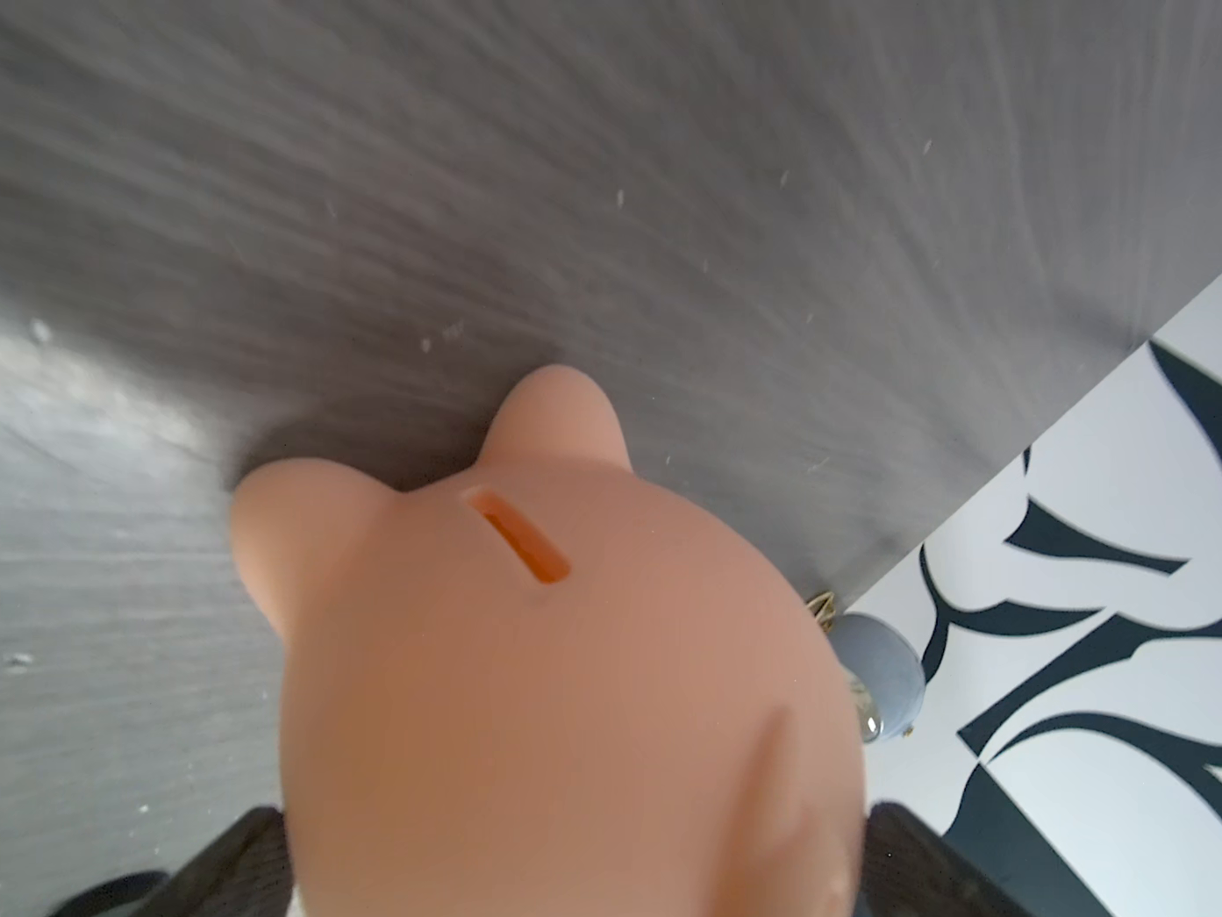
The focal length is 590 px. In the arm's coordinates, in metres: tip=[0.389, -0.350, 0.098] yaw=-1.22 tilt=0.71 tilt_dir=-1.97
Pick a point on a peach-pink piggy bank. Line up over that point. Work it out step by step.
Peach-pink piggy bank: pixel (575, 762)
Going straight down, the gripper lands at: (385, 496)
Offset right in the picture ≈ 0.003 m
Offset up in the picture ≈ 0.029 m (as if seen from straight overhead; perspective puts the point's pixel below the landing spot)
Picture right, in the arm's axes = (cos(yaw), sin(yaw)) = (cos(-1.22), sin(-1.22)) = (0.344, -0.939)
Picture up, in the arm's axes = (-sin(yaw), cos(yaw)) = (0.939, 0.344)
Move = offset right × picture right + offset up × picture up = 0.003 × (0.344, -0.939) + 0.029 × (0.939, 0.344) = (0.028, 0.007) m
New position = tip + move = (0.389, -0.350) + (0.028, 0.007) = (0.417, -0.343) m
Distance to move = √(0.028² + 0.007²) = 0.029 m
Lined up to begin with (within 0.02 m)? 0.029 ≥ 0.02, so no
